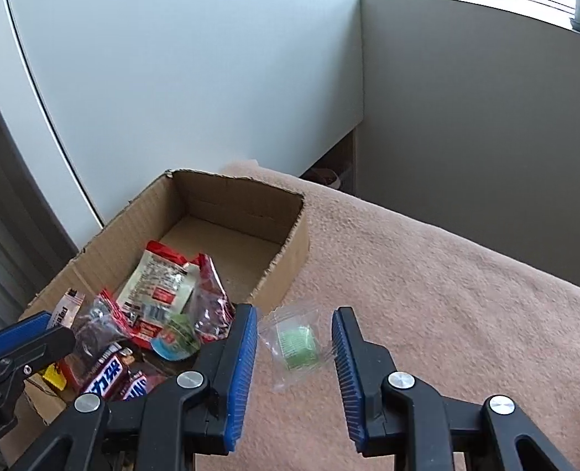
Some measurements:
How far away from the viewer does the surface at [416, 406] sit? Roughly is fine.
The camera is 6 cm from the surface at [416, 406].
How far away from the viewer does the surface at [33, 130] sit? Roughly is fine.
The camera is 22 cm from the surface at [33, 130].
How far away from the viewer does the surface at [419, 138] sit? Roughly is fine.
The camera is 70 cm from the surface at [419, 138].
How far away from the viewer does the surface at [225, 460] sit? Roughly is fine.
The camera is 19 cm from the surface at [225, 460].
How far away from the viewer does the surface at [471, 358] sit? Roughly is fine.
The camera is 22 cm from the surface at [471, 358].
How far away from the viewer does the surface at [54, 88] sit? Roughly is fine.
The camera is 23 cm from the surface at [54, 88].
